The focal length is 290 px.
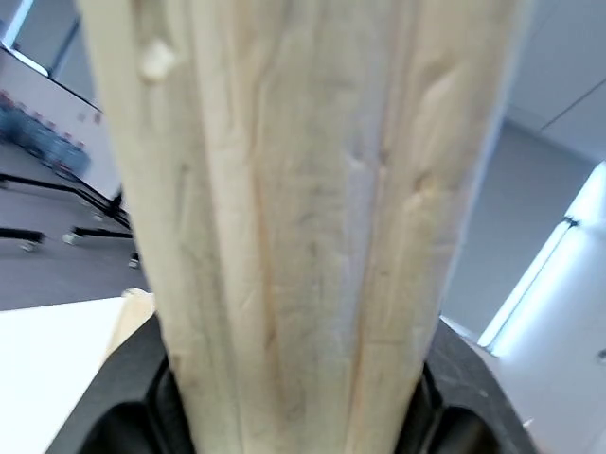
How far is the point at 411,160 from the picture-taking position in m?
0.043

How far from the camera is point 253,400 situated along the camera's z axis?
59 mm

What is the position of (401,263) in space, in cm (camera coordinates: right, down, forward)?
(1.7, 0.3, 4.9)

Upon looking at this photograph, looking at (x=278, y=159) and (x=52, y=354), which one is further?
(x=52, y=354)

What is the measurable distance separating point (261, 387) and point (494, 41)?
6.7 centimetres

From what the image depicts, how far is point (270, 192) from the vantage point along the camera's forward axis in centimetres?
4.4

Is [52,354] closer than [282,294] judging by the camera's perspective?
No

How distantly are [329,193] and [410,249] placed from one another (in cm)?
1.7

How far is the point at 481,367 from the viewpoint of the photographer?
0.061 m

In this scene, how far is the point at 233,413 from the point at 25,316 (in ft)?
1.872

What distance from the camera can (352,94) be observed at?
0.040 m

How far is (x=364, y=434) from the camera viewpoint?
0.201ft

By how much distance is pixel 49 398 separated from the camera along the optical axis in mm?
353

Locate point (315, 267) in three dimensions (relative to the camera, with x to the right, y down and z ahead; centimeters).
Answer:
(0.2, 0.3, 4.9)

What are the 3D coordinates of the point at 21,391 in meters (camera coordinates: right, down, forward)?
(-0.340, 0.173, 0.340)

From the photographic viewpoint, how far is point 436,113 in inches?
1.59

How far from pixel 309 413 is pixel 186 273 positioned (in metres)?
0.038

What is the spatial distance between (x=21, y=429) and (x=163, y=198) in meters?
0.436

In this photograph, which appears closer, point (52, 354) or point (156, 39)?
point (156, 39)

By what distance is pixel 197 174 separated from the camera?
0.146ft

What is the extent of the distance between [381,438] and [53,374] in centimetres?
49.8
